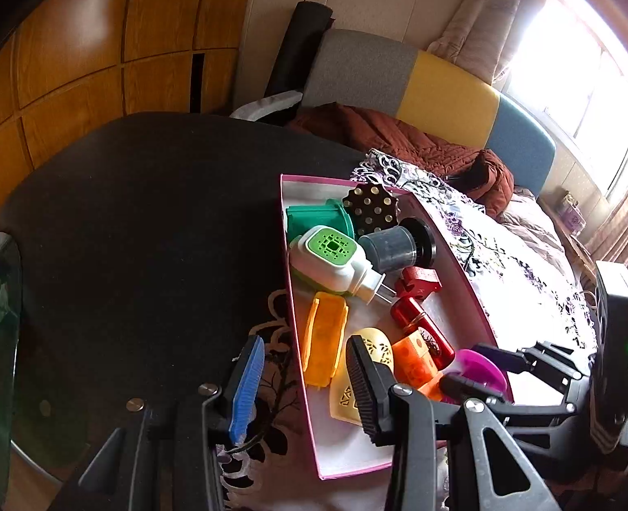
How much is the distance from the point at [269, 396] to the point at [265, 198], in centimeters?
about 22.5 cm
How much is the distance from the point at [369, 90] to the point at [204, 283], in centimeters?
about 94.0 cm
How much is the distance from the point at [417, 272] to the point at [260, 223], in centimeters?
about 16.7 cm
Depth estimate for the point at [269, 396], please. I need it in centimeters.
about 14.9 cm
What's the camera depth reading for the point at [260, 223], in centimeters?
about 26.6 cm
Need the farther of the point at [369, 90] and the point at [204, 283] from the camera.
the point at [369, 90]
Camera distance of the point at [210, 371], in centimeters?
about 15.2 cm
